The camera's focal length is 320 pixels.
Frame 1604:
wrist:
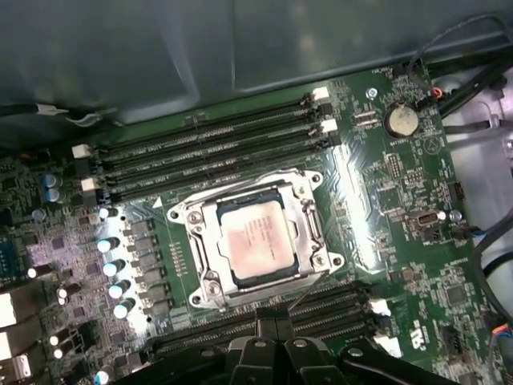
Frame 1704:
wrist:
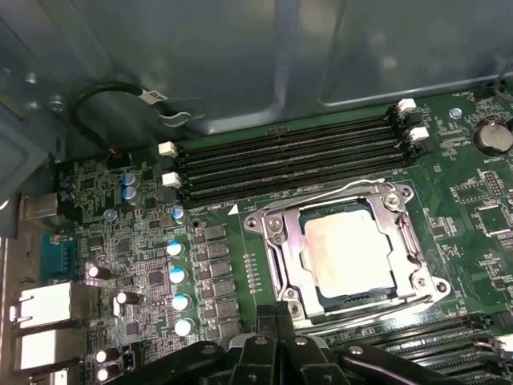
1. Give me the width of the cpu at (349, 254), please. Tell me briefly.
Looks like 4.5 centimeters.
